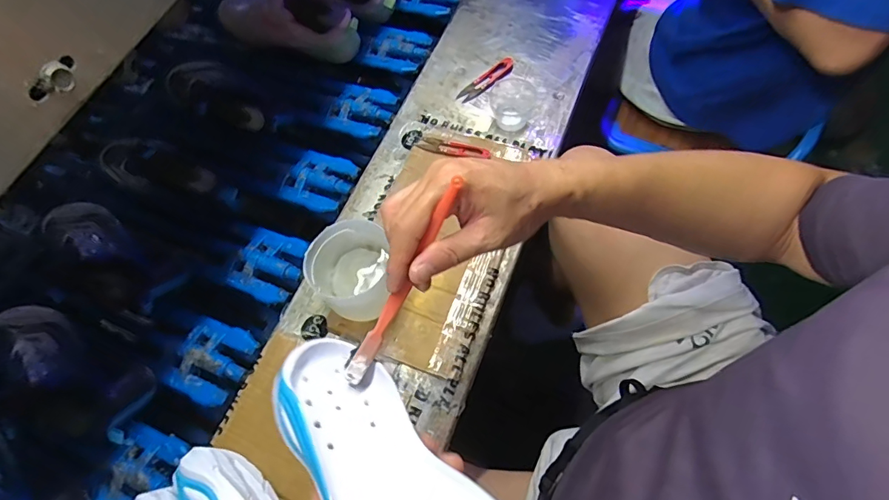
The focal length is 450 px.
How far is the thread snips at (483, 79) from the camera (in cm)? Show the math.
Edge pixels: (456, 99), (511, 57)
Real size ≈ 10.3 cm
Size in pixels = sqrt((511 - 456)^2 + (99 - 57)^2) = 69 px
Distance = focal length * real size / size in pixels = 450 * 10.3 / 69 = 67.2 cm
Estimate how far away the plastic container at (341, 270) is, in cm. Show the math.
Edge pixels: (349, 219), (349, 320)
Real size ≈ 11.3 cm
Size in pixels = 320 - 219 = 101 px
Distance = focal length * real size / size in pixels = 450 * 11.3 / 101 = 50.3 cm
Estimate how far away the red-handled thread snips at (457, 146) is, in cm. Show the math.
Edge pixels: (416, 142), (491, 155)
Real size ≈ 10.3 cm
Size in pixels = sqrt((491 - 416)^2 + (155 - 142)^2) = 76 px
Distance = focal length * real size / size in pixels = 450 * 10.3 / 76 = 61.0 cm
